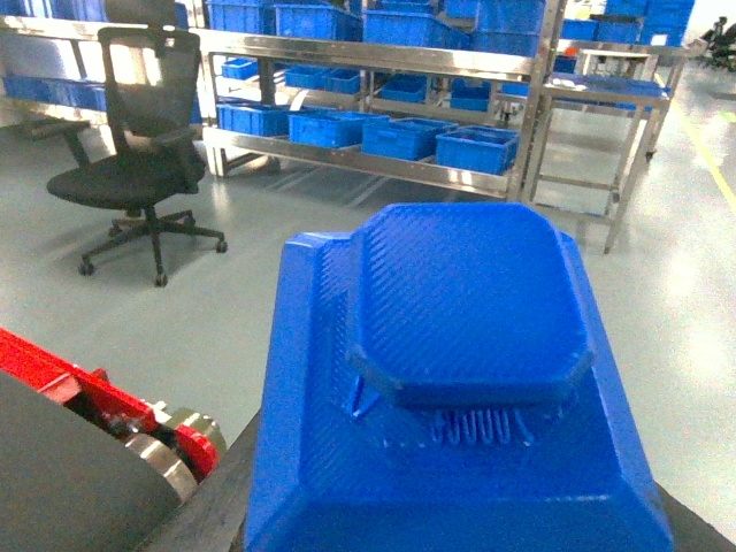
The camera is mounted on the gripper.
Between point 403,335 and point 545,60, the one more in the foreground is point 403,335.
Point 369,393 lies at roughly 6.3 cm from the camera.
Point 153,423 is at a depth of 41.6 cm.
